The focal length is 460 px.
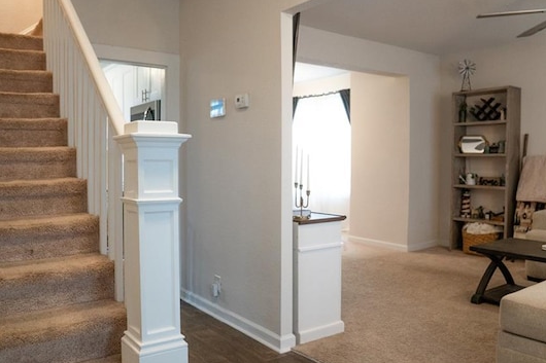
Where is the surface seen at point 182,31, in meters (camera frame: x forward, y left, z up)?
(3.93, 0.77, 1.28)

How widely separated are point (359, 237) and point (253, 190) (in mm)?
3717

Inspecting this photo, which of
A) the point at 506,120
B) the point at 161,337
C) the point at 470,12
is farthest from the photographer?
the point at 506,120

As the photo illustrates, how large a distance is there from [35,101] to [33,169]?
611 millimetres

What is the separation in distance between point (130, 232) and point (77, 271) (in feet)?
1.61

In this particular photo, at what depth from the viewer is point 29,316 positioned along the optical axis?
1925mm

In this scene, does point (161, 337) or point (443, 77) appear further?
point (443, 77)

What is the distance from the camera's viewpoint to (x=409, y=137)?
580 centimetres

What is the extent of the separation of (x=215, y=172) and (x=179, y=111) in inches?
30.9

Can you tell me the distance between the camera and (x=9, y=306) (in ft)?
6.33

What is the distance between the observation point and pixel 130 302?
1.80 m

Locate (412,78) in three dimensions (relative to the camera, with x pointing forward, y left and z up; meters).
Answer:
(5.77, -1.72, 1.27)

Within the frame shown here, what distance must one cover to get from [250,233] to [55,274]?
4.62 feet

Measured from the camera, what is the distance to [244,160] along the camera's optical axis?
3.22m

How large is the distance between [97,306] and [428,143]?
4.99 m

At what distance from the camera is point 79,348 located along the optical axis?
188cm

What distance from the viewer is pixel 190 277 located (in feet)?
12.8

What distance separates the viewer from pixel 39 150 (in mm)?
2609

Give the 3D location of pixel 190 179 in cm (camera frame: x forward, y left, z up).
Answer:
(387, 70, 2)

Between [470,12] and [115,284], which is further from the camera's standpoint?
[470,12]

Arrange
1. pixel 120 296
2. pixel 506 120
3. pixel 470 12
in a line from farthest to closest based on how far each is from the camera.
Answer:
pixel 506 120, pixel 470 12, pixel 120 296

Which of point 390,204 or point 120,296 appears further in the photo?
point 390,204

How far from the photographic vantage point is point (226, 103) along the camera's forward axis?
3409 millimetres
